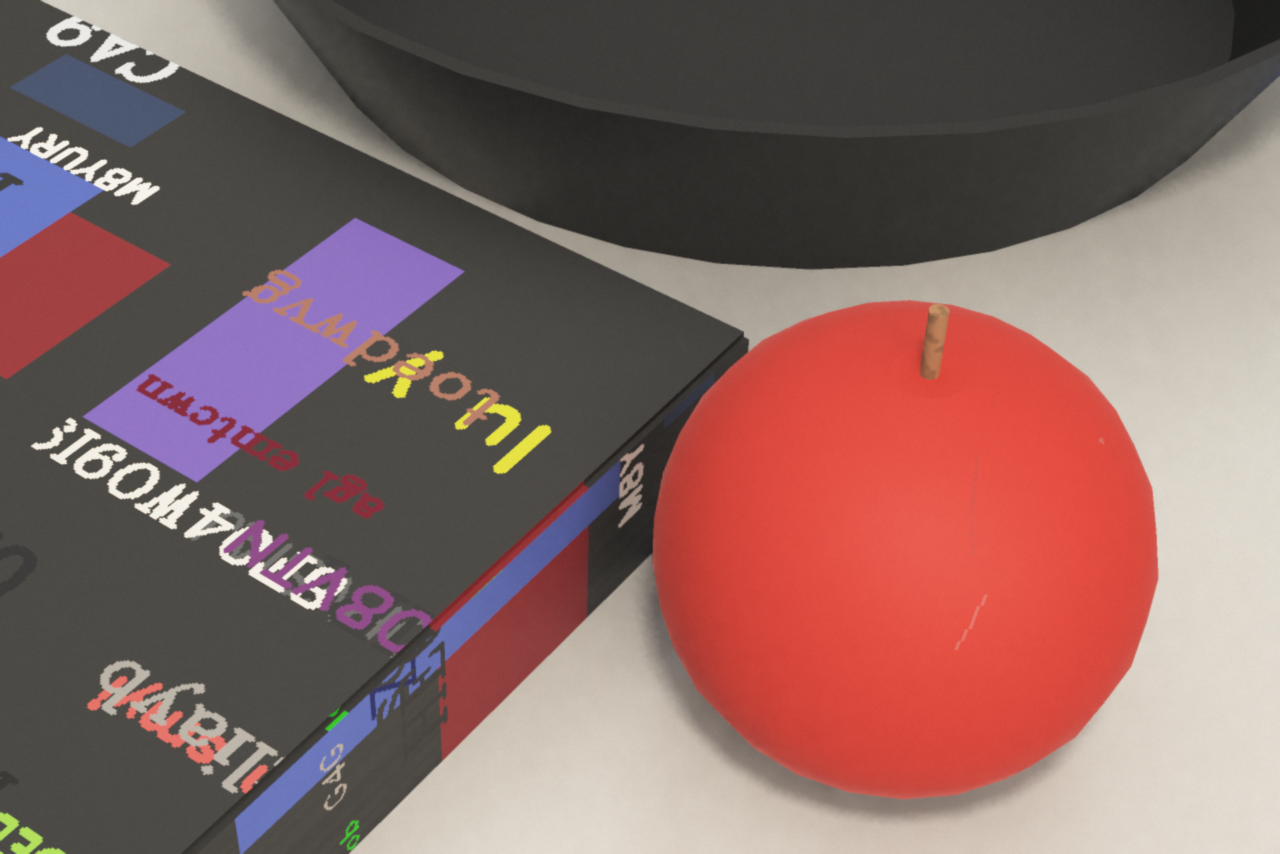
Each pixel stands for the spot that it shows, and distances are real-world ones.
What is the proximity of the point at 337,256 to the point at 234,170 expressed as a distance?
29mm

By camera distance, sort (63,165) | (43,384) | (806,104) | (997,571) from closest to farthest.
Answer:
(997,571)
(43,384)
(63,165)
(806,104)

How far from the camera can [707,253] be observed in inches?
15.40

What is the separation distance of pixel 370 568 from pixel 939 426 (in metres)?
0.079

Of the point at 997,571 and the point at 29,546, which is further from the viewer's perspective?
the point at 29,546

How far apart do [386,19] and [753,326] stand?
4.38 inches

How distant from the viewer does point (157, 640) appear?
289 mm

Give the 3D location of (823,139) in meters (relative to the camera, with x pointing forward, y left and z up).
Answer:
(0.347, -0.028, 0.044)

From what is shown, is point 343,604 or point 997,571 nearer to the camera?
point 997,571

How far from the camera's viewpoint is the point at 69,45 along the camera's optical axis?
0.390 metres

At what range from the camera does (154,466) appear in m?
0.313

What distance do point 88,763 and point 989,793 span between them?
0.121 metres

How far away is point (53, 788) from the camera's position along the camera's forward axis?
0.271 meters

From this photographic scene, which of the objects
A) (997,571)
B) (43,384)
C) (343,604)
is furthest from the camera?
(43,384)

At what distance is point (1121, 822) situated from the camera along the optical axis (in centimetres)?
30.6

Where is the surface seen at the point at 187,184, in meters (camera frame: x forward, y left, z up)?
(0.361, 0.073, 0.039)

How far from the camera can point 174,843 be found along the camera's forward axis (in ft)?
0.870

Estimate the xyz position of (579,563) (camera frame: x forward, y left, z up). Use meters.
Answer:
(0.321, 0.009, -0.020)

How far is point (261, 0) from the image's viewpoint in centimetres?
45.3

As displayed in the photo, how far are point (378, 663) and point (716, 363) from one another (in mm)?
76

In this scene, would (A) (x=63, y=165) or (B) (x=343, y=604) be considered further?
(A) (x=63, y=165)

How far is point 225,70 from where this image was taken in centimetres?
43.4

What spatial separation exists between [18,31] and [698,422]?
0.550 feet
